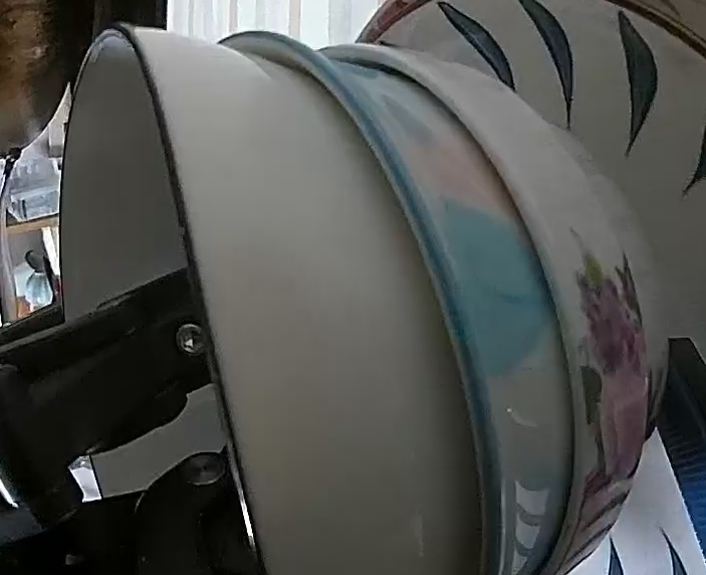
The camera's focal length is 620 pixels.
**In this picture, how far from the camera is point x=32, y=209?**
1.101 metres

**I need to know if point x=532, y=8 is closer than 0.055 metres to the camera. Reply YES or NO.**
NO

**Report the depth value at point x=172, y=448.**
0.153 metres

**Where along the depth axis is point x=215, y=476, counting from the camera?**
0.086 metres

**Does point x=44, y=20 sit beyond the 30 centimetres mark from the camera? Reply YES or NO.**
YES

